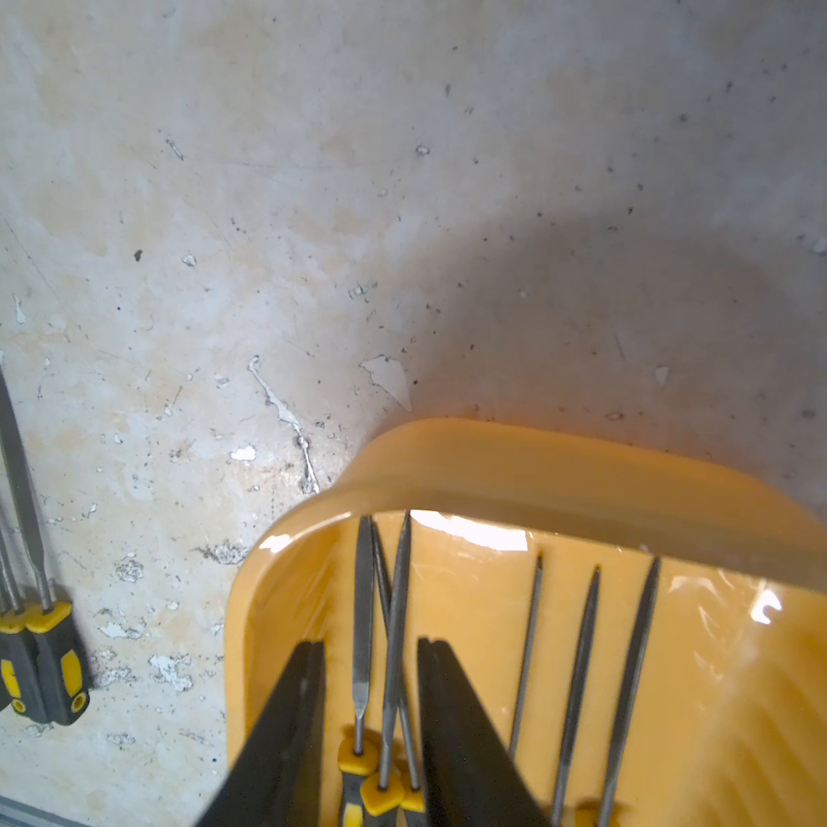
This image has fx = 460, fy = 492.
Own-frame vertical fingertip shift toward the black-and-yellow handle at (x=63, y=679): down
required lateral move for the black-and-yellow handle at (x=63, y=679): left
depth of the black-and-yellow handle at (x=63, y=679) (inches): 8.9
